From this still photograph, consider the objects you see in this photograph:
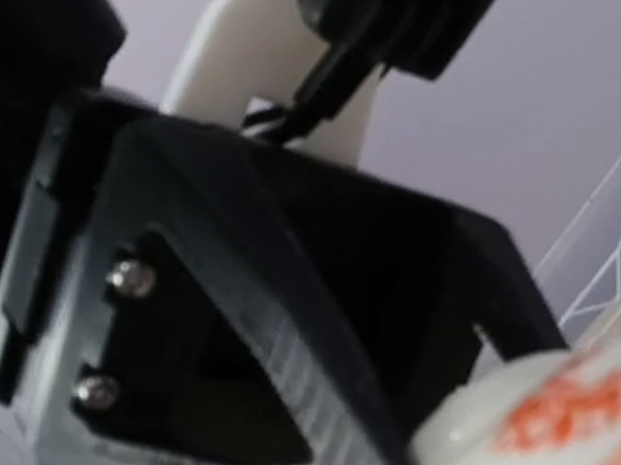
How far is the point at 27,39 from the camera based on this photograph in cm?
20.4

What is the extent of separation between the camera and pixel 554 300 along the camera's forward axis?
708 mm

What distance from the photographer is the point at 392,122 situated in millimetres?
660

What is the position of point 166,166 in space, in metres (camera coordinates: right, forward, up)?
(-0.022, 0.129, 0.010)

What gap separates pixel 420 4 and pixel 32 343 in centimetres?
9.6

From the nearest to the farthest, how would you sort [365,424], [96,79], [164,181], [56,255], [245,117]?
[365,424], [164,181], [56,255], [245,117], [96,79]

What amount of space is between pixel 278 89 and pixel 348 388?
86mm

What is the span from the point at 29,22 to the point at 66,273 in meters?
0.085

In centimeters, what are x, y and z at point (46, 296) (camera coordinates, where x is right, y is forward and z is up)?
(-4.8, 15.3, -1.2)

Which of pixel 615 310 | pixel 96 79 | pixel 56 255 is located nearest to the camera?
pixel 56 255

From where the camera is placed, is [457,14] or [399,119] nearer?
[457,14]

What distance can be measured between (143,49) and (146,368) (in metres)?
0.518

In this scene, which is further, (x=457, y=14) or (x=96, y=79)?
(x=96, y=79)

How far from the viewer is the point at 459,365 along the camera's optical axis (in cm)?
18.1

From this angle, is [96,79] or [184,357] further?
[96,79]

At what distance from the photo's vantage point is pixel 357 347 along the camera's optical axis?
11.5 cm

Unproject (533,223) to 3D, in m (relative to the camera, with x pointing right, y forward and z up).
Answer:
(0.183, 0.690, 0.007)

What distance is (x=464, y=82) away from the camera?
0.655m

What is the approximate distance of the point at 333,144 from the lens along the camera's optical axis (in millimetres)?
185

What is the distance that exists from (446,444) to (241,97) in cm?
9.7

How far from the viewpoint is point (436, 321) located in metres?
0.179

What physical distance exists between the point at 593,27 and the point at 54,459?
607mm

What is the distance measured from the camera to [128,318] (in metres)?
0.138
